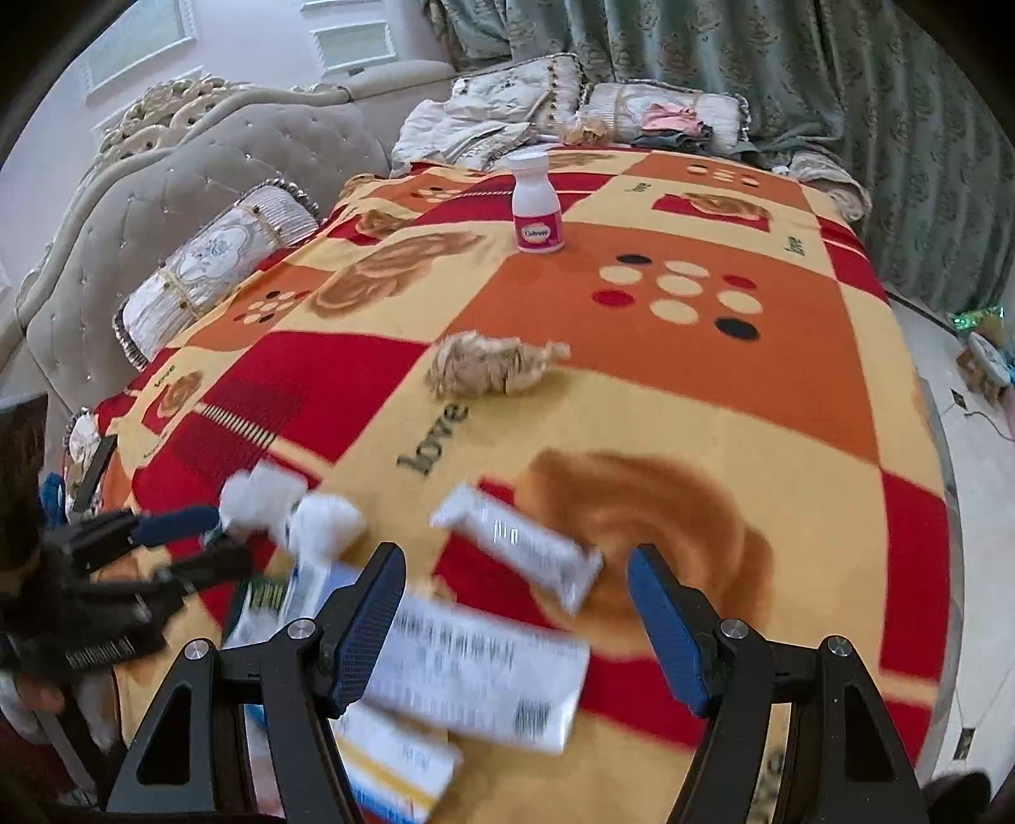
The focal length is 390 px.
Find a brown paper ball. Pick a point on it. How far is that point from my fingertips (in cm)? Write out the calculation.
Where the fingertips would meet: at (513, 558), depth ≈ 12.9 cm
Brown paper ball: at (489, 365), depth ≈ 22.6 cm
Forward = object depth − fingertip depth = 22.6 − 12.9 = 9.7 cm
Right of the fingertips ≈ -1.4 cm
Down from the fingertips ≈ -8.6 cm
Total distance = √(forward² + right² + down²) = √(9.7² + (-1.4)² + (-8.6)²) = 13.0 cm
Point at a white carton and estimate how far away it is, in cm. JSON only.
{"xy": [483, 679], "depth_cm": 12.6}
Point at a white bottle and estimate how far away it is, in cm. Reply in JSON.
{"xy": [536, 203], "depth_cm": 32.6}
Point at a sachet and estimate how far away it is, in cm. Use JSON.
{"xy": [527, 546], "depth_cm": 16.6}
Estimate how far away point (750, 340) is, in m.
0.24
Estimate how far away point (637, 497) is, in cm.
18.9
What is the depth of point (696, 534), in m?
0.17
